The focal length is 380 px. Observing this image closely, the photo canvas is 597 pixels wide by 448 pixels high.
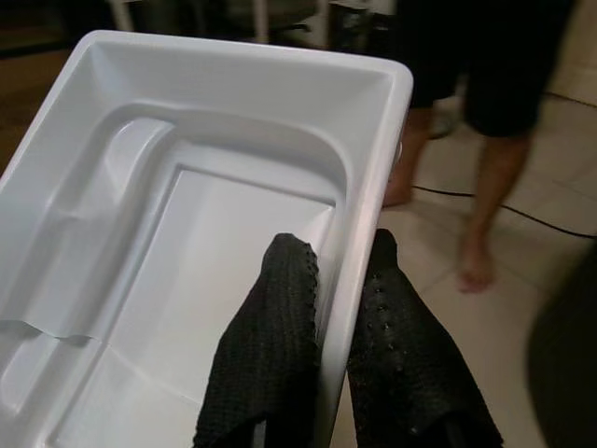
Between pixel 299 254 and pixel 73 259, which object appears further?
pixel 73 259

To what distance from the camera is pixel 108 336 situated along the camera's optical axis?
132mm

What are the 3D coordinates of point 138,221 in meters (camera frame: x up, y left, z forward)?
(0.000, 0.059, 0.139)

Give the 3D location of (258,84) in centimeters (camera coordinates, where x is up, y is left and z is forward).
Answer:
(4.2, 1.2, 11.6)

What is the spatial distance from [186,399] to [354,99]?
10.2 cm

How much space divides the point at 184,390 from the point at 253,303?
6.8cm

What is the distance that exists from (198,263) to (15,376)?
73mm

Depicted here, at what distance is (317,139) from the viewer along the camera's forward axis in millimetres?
118

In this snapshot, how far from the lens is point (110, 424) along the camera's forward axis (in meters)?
0.121

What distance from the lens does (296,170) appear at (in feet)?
0.421

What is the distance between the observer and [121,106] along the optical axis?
0.471ft

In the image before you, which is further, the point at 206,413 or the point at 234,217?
the point at 234,217

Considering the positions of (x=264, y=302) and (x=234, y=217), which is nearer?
(x=264, y=302)

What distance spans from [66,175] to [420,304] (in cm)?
13.2

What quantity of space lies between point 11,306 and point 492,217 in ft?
3.322

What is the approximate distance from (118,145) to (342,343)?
118 millimetres

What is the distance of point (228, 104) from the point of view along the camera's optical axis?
12.6 cm

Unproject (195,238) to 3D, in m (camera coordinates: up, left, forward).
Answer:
(-0.006, 0.036, 0.132)

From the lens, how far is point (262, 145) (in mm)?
130

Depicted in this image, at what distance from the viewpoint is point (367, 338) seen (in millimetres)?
65

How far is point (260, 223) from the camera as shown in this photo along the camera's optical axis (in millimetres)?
125
